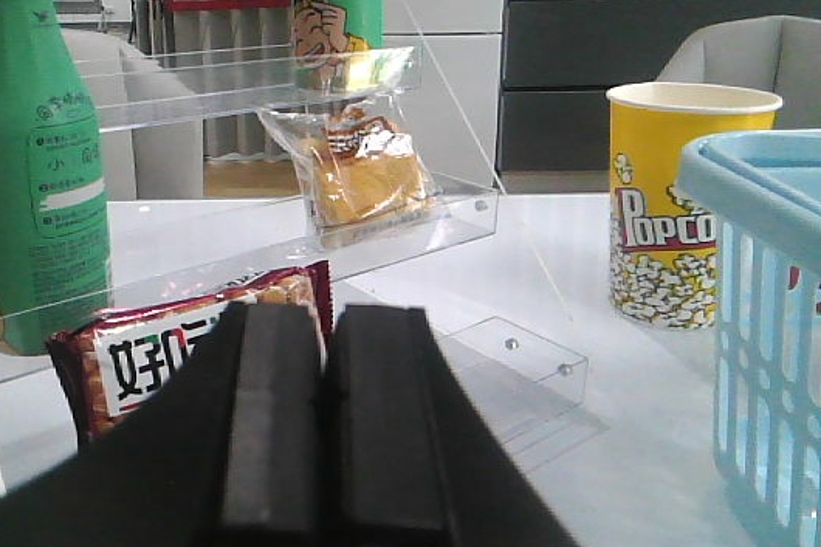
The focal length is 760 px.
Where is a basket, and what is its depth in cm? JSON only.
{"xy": [756, 180], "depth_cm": 32.6}
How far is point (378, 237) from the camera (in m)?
0.470
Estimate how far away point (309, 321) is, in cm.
10.9
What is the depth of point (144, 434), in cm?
7.9
